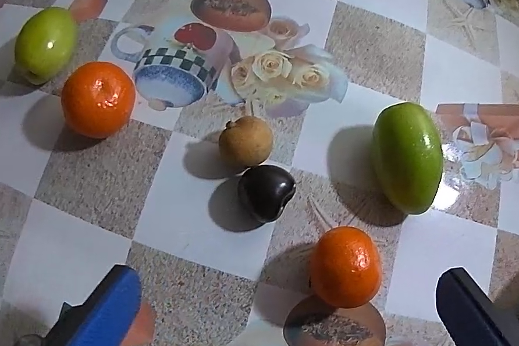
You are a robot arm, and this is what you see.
### Which half of the picture would contain the small green fruit near <45, 45>, left or right, after a flip that keeps the left and right edges where they are?
Left

### If the items were numbered upward starting from the bottom of the picture, which of the long green fruit near <408, 157> or the small green fruit near <45, 45> gets the smaller number?
The long green fruit

### If a robot used the small green fruit near <45, 45>'s position as its estimate of where the brown fruit near <246, 142> is, which way would that estimate be off in the image, left or right?
Left

### Drawing a vertical line through the dark fruit near <266, 193>, how many of the long green fruit near <408, 157> and the dark fruit near <266, 193> lie strictly to its left in the picture: none or one?
None

### Would shoving the orange near <345, 266> leftward bring it closer to the middle of the picture?
Yes

### Between the claim that the long green fruit near <408, 157> is further left than the brown fruit near <246, 142> and the claim that the brown fruit near <246, 142> is further left than the long green fruit near <408, 157>, which is mistaken, the second claim or the first claim?
The first claim

